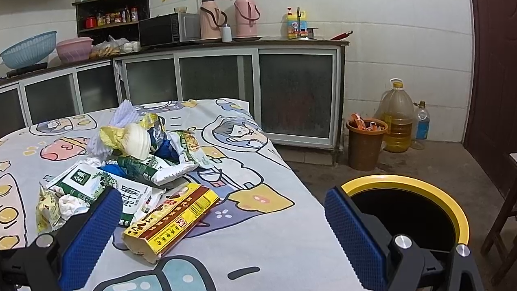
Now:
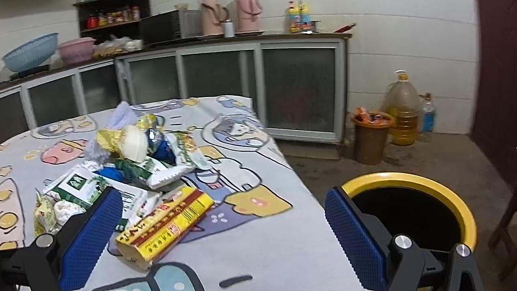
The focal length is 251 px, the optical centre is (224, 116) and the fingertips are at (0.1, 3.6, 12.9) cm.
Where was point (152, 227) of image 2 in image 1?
[161, 221]
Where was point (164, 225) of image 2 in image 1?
[172, 219]
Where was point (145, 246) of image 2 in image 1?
[154, 239]
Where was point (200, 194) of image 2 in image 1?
[205, 190]
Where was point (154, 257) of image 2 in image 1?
[162, 250]
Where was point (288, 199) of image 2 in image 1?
[290, 196]
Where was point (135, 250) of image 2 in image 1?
[144, 243]
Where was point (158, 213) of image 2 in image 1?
[165, 208]
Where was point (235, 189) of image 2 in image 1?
[237, 187]
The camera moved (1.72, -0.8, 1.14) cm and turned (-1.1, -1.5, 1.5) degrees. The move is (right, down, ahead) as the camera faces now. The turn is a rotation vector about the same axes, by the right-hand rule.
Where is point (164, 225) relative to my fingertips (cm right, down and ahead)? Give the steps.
Same point in image 1: (172, 219)
Lens distortion: too large to triangulate
Estimated depth ≈ 24.2 cm
Right of the camera ≈ -6.4 cm
Down from the camera ≈ 11.5 cm
From the fingertips = (right, down, depth) - fingertips = (-6.4, 11.5, 24.2) - (0.1, 3.6, 12.9) = (-6.5, 7.9, 11.3) cm
If I closed now, would that point be between the fingertips? no
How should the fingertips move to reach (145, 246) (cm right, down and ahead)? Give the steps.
Same point in image 1: (154, 239)
Lens distortion: too large to triangulate
Estimated depth ≈ 21.5 cm
Right of the camera ≈ -7.8 cm
Down from the camera ≈ 12.8 cm
From the fingertips = (right, down, depth) - fingertips = (-7.8, 12.8, 21.5) - (0.1, 3.6, 12.9) = (-7.9, 9.2, 8.6) cm
If I closed now, would that point be between the fingertips? no
